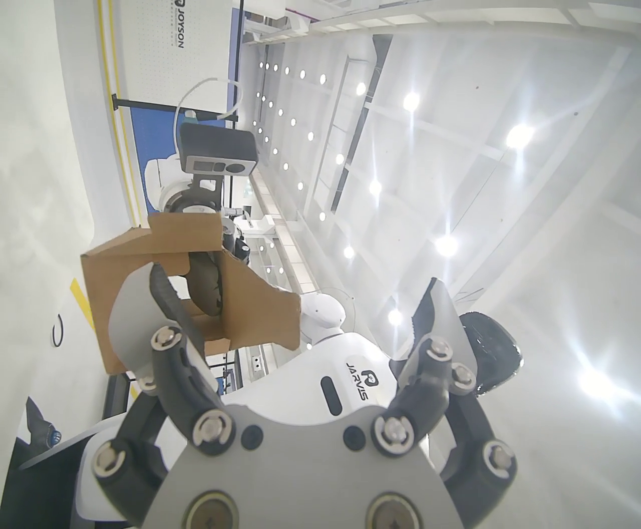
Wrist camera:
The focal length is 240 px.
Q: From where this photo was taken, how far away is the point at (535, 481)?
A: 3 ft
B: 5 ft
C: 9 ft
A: C
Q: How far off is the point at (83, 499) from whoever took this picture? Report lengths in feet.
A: 1 ft.
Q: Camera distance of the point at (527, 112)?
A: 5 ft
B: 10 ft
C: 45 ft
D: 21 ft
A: B
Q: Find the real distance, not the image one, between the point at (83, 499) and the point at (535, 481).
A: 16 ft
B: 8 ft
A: A
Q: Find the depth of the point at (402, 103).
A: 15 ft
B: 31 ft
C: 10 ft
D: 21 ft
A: A
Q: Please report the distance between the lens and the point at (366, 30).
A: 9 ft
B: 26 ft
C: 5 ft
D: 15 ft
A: D
